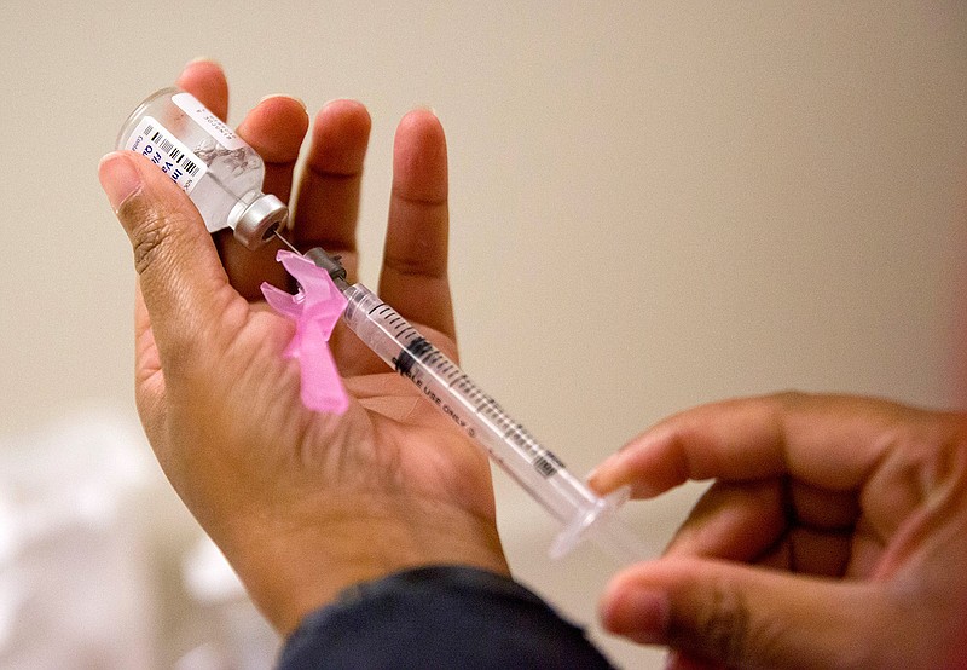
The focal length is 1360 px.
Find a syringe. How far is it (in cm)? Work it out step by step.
Pixel: (486, 421)
Endpoints: (279, 236), (642, 559)
Span in the image = sqrt((642 - 279)**2 + (559 - 236)**2) = 486 px
Real span ~ 11.7 cm
Depth = focal length * real span / span in the image = 1360 * 11.7 / 486 = 32.7 cm
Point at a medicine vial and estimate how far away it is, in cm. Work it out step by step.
Pixel: (206, 163)
Endpoints: (142, 103), (274, 231)
Span in the image = sqrt((274 - 142)**2 + (231 - 103)**2) = 184 px
Real span ~ 4.8 cm
Depth = focal length * real span / span in the image = 1360 * 4.8 / 184 = 35.5 cm
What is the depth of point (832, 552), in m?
0.314
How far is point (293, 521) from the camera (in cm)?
31.6
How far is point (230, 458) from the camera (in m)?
0.323
